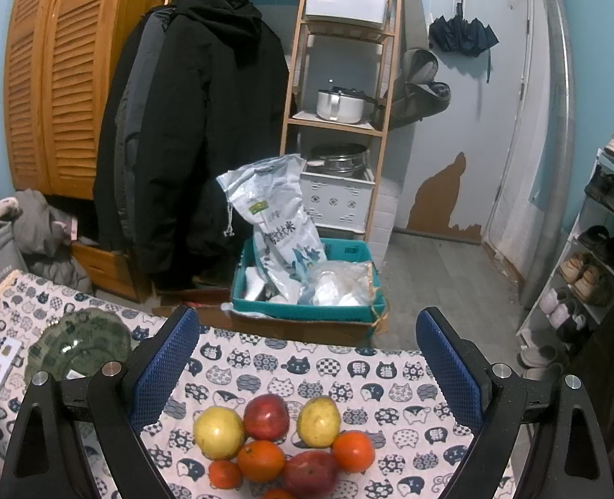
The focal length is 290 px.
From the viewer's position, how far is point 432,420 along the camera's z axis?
38.3 centimetres

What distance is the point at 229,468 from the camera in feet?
0.907

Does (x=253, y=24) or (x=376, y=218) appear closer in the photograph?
(x=253, y=24)

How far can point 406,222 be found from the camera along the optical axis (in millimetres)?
1738

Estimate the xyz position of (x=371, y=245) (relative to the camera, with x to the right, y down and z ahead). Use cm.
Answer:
(29.3, -1.9, 128.6)

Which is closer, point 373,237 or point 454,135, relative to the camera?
point 373,237

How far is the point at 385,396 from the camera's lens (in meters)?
0.431

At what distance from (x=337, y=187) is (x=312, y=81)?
0.476 m

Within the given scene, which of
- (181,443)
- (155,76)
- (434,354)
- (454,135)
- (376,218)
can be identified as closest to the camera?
(434,354)

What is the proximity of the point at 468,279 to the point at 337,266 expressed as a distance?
110.0cm

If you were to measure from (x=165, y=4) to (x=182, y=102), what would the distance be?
392 mm

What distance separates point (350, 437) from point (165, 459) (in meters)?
0.259

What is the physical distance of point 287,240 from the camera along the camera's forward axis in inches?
27.83

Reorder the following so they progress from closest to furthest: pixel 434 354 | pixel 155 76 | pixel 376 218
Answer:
pixel 434 354
pixel 155 76
pixel 376 218

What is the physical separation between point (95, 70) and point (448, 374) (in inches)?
38.33

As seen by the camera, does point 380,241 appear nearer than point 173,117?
No

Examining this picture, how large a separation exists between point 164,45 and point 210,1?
0.174 metres

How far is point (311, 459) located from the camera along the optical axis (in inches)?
11.34

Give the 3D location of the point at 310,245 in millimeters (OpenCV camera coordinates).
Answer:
(10, -12, 774)

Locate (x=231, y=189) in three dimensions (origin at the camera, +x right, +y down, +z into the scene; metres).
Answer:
(-0.165, -0.129, 0.598)

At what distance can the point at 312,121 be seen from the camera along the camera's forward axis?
2.508ft

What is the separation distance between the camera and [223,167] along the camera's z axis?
657 mm

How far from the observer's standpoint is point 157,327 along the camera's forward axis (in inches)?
18.88
